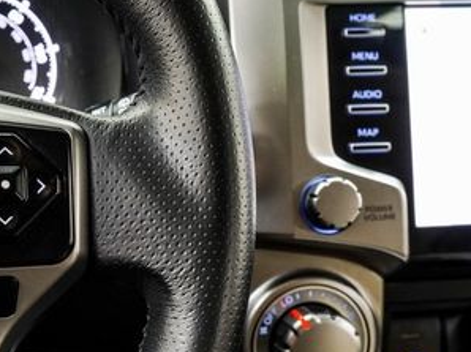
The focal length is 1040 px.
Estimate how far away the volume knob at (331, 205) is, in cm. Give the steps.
Edges: (299, 205), (363, 205)
Actual size ≈ 2.8 cm
Size in pixels = 363 - 299 = 64 px
Distance = focal length · actual size / size in pixels = 1040 · 2.8 / 64 = 45.5 cm
